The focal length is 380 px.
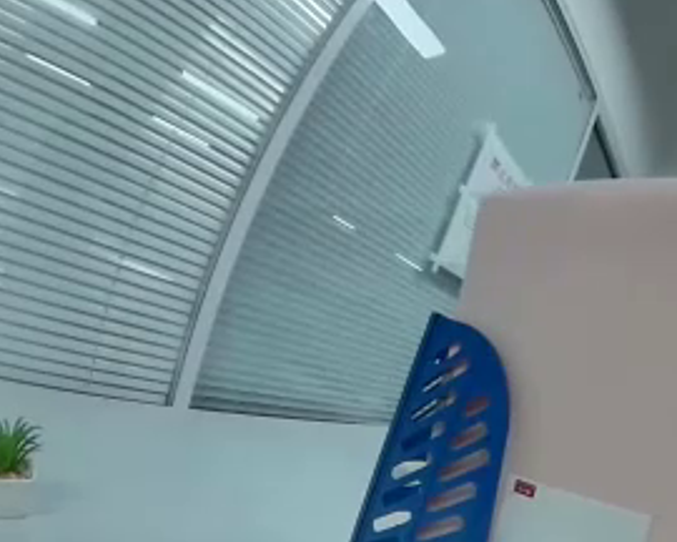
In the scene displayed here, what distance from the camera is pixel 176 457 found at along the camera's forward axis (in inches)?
21.35

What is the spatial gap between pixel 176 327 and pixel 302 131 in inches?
18.24

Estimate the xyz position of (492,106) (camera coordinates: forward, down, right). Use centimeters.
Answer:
(113.2, -54.2, 45.1)

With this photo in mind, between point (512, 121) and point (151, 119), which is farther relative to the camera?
point (512, 121)

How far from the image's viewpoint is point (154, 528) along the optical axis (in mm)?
364

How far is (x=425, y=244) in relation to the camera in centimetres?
106.9

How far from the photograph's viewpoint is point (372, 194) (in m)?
0.95

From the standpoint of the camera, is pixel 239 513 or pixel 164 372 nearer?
pixel 239 513

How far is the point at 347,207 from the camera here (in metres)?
0.92

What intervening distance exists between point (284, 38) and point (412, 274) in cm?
64.6

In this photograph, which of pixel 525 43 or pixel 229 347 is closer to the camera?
pixel 229 347

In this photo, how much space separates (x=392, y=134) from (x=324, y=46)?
26.1cm

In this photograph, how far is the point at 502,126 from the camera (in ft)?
3.83

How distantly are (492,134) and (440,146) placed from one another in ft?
0.76

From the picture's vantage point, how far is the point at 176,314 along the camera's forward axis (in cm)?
74.8

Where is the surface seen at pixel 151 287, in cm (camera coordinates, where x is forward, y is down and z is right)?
(71.9, 2.0, -34.4)

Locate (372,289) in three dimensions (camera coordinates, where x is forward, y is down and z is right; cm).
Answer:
(99.1, 4.7, 8.5)

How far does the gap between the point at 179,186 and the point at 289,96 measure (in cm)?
28.2

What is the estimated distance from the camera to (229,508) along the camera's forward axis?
44.7cm

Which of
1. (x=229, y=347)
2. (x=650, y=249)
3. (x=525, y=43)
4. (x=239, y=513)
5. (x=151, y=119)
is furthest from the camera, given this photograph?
(x=525, y=43)

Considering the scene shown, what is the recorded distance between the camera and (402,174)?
992mm

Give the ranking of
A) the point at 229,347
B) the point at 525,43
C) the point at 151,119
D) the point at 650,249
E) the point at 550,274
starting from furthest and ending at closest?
1. the point at 525,43
2. the point at 229,347
3. the point at 151,119
4. the point at 550,274
5. the point at 650,249

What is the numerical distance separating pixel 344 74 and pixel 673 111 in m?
2.79
